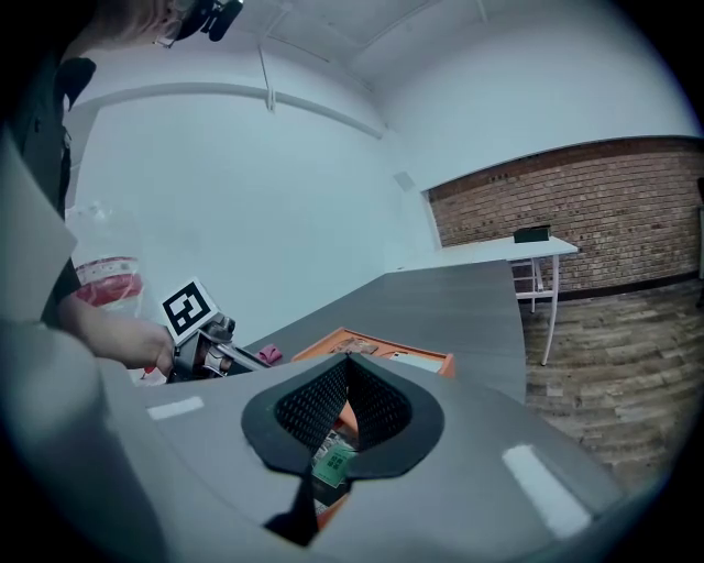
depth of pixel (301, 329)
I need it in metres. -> around 0.62 m
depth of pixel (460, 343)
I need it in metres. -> around 0.30 m
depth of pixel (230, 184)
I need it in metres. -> around 0.58 m
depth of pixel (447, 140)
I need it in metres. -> around 1.17 m
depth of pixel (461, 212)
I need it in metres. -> around 1.45 m
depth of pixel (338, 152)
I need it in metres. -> around 1.03 m
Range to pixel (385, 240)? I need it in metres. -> around 1.27 m
